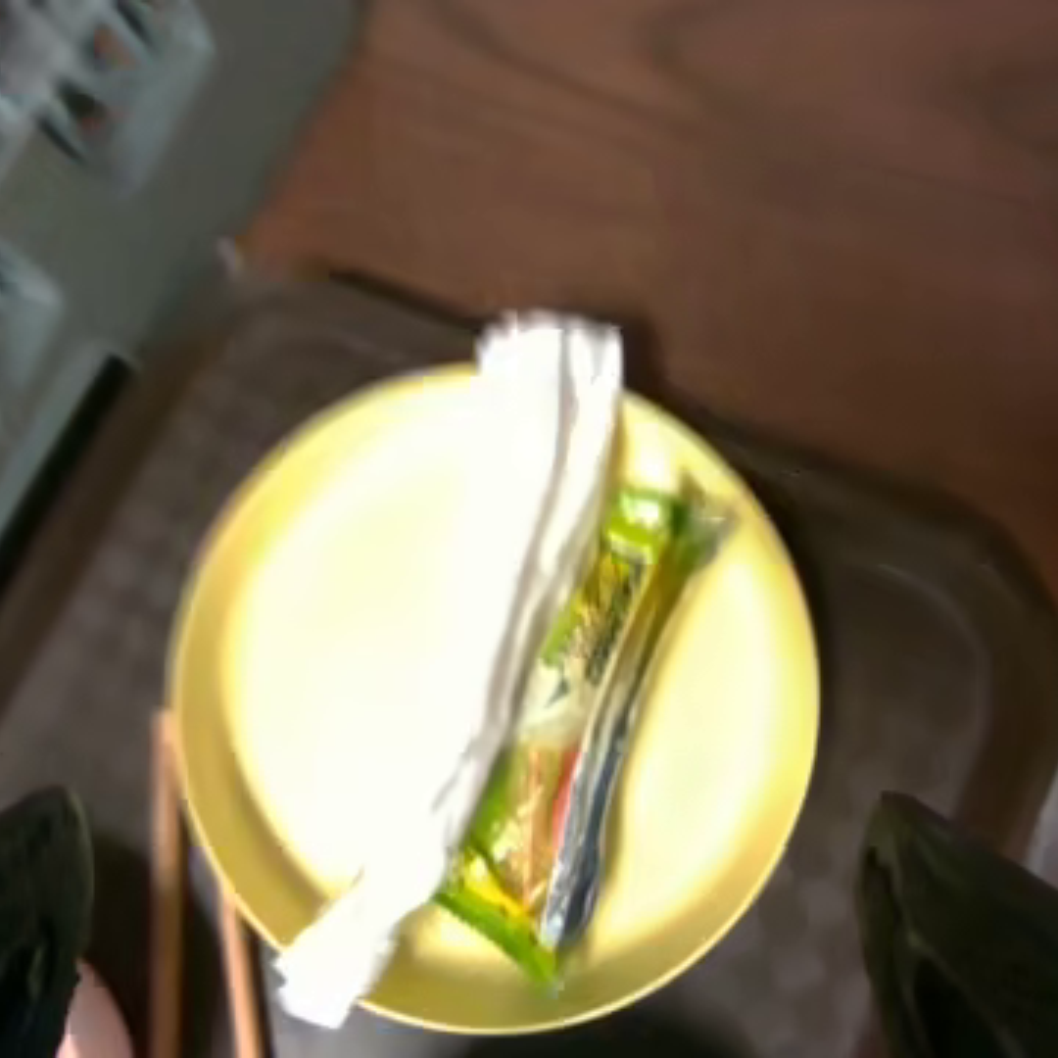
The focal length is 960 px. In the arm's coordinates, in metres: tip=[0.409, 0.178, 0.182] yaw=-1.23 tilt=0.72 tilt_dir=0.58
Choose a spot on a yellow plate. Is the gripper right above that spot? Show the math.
Yellow plate: pixel (327, 677)
Spot straight below the gripper: (593, 820)
Gap right in the picture ~ -0.082 m
Gap up in the picture ~ 0.042 m
Picture right, in the arm's axes = (cos(yaw), sin(yaw)) = (cos(-1.23), sin(-1.23)) = (0.334, -0.942)
Picture up, in the arm's axes = (-sin(yaw), cos(yaw)) = (0.942, 0.334)
Move = gap right * picture right + gap up * picture up = -0.082 * (0.334, -0.942) + 0.042 * (0.942, 0.334) = (0.012, 0.091) m
Goal = tip + move = (0.409, 0.178) + (0.012, 0.091) = (0.421, 0.269) m
Distance to move = sqrt(0.012**2 + 0.091**2) = 0.092 m
Lined up (within 0.02 m)? 0.092 >= 0.02, so no
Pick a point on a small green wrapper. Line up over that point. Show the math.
Small green wrapper: pixel (586, 721)
Spot straight below the gripper: (593, 820)
Gap right in the picture ~ -0.001 m
Gap up in the picture ~ 0.027 m
Picture right, in the arm's axes = (cos(yaw), sin(yaw)) = (cos(-1.23), sin(-1.23)) = (0.334, -0.942)
Picture up, in the arm's axes = (-sin(yaw), cos(yaw)) = (0.942, 0.334)
Move = gap right * picture right + gap up * picture up = -0.001 * (0.334, -0.942) + 0.027 * (0.942, 0.334) = (0.025, 0.010) m
Goal = tip + move = (0.409, 0.178) + (0.025, 0.010) = (0.434, 0.188) m
Distance to move = sqrt(0.025**2 + 0.010**2) = 0.027 m
Lined up before the move (within 0.02 m)? 0.027 >= 0.02, so no
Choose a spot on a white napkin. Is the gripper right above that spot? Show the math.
White napkin: pixel (515, 592)
Spot straight below the gripper: (593, 820)
Gap right in the picture ~ -0.018 m
Gap up in the picture ~ 0.060 m
Picture right, in the arm's axes = (cos(yaw), sin(yaw)) = (cos(-1.23), sin(-1.23)) = (0.334, -0.942)
Picture up, in the arm's axes = (-sin(yaw), cos(yaw)) = (0.942, 0.334)
Move = gap right * picture right + gap up * picture up = -0.018 * (0.334, -0.942) + 0.060 * (0.942, 0.334) = (0.051, 0.037) m
Goal = tip + move = (0.409, 0.178) + (0.051, 0.037) = (0.460, 0.215) m
Distance to move = sqrt(0.051**2 + 0.037**2) = 0.063 m
Lined up (within 0.02 m)? 0.063 >= 0.02, so no
